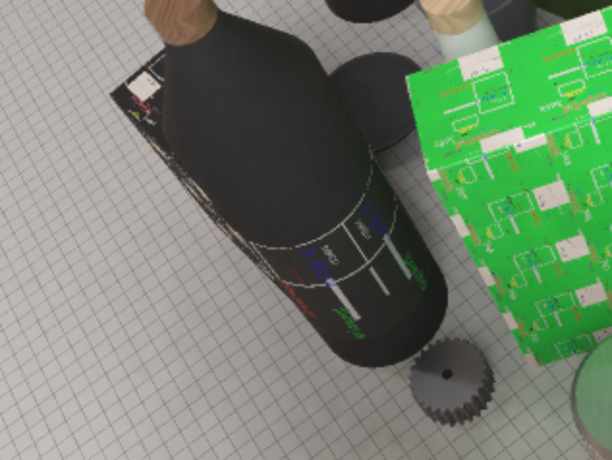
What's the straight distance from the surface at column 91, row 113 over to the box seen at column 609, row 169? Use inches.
about 20.6 inches

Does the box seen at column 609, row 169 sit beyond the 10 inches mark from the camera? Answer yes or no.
yes

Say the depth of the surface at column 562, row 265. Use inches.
about 27.3 inches

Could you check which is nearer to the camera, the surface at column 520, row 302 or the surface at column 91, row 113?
the surface at column 520, row 302

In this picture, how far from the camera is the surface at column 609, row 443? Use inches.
about 27.8 inches

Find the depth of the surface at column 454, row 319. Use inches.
about 32.4 inches

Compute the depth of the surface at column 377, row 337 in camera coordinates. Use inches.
about 31.2 inches

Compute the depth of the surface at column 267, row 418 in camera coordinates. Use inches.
about 33.0 inches

